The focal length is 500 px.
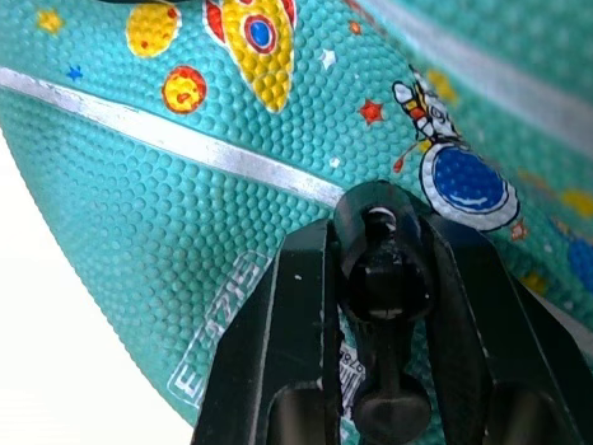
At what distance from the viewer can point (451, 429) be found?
3.01 inches

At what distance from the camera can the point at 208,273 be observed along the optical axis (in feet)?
0.34

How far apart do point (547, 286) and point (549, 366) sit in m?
0.03

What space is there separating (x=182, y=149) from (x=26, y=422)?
0.414 ft

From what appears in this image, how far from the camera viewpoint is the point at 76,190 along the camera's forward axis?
10.9 centimetres

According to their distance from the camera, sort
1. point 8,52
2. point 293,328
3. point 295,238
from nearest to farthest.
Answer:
1. point 293,328
2. point 295,238
3. point 8,52

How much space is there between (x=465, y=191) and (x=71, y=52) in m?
0.09

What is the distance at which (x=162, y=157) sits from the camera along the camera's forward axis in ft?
0.33

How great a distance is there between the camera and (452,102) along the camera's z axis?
0.07 meters

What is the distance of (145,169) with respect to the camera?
10.3 cm

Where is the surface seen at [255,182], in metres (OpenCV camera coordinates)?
(-0.008, -0.008, 0.102)

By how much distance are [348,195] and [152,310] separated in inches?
1.89

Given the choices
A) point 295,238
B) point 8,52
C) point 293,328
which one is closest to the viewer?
point 293,328

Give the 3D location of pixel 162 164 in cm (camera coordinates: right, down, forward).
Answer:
(-2.7, -1.2, 10.2)

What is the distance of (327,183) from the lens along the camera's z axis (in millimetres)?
102

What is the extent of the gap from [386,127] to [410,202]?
0.052ft

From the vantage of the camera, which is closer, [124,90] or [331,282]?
[331,282]

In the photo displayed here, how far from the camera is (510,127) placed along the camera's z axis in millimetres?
62

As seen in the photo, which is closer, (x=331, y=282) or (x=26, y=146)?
(x=331, y=282)

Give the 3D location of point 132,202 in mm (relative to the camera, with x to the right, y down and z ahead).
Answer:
(-33, -4, 103)

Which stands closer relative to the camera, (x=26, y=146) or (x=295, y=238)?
(x=295, y=238)

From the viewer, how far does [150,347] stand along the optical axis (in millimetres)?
110

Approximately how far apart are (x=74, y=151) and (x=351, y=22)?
0.06 metres
